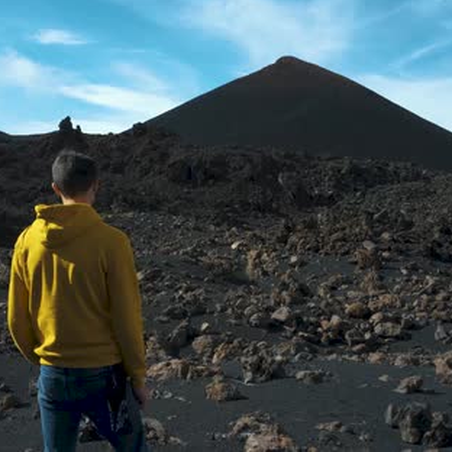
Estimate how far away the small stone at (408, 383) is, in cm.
394.3
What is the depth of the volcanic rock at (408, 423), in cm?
327.1
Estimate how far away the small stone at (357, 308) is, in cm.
675.4
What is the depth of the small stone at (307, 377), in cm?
425.0
